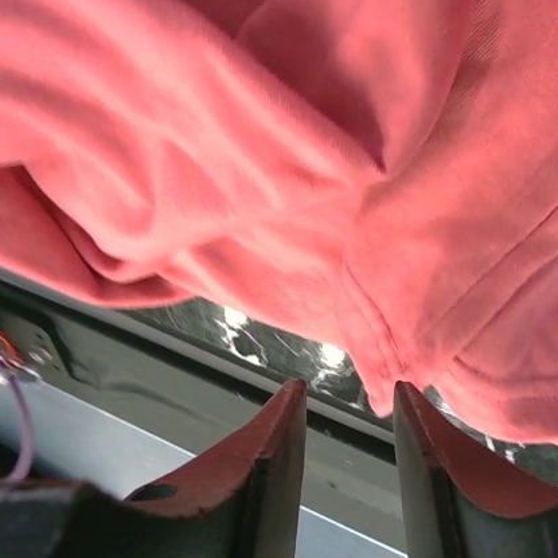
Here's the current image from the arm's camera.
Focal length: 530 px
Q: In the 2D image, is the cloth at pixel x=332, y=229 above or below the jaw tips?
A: above
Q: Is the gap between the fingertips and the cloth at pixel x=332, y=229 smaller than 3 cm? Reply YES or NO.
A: NO
